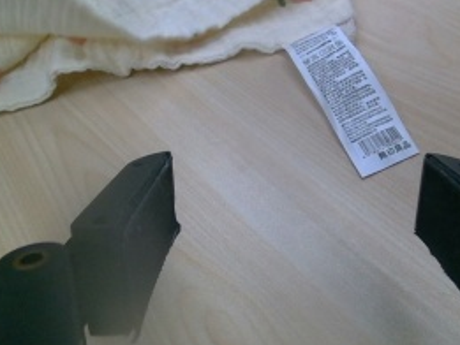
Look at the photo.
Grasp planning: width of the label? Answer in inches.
1.1
